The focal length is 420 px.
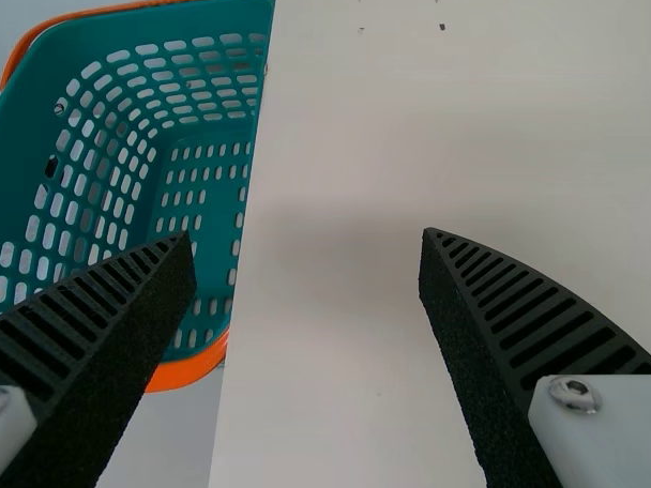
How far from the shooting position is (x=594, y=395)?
6.2cm

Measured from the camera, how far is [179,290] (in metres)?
0.122

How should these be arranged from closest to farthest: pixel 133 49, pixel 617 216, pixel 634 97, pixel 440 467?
pixel 440 467
pixel 617 216
pixel 634 97
pixel 133 49

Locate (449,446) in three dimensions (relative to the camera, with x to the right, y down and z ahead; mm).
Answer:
(58, 95, 196)

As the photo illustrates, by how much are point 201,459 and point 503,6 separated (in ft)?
1.502

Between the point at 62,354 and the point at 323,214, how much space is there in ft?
0.602

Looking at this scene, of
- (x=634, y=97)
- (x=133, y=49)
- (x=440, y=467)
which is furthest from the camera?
(x=133, y=49)

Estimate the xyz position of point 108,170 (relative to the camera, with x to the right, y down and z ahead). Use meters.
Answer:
(-0.254, -0.086, 0.488)

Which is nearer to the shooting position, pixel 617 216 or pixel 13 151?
pixel 617 216

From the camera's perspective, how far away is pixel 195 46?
467mm

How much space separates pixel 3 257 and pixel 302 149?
0.292 metres

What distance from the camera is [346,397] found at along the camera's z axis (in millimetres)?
211

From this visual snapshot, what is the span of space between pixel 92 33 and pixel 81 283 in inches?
18.22

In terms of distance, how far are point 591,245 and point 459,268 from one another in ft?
0.519

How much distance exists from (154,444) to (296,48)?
38.3 centimetres

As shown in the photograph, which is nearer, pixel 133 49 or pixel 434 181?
pixel 434 181

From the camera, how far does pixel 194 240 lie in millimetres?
523

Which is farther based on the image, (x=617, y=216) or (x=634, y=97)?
(x=634, y=97)

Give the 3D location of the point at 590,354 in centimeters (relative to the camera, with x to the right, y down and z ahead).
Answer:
(4.8, 2.0, 7.5)

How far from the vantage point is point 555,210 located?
23.0 centimetres

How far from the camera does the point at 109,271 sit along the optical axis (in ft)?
0.345

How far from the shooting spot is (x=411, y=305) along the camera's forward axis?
0.223 meters

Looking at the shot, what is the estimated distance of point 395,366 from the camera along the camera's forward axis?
21.3 centimetres
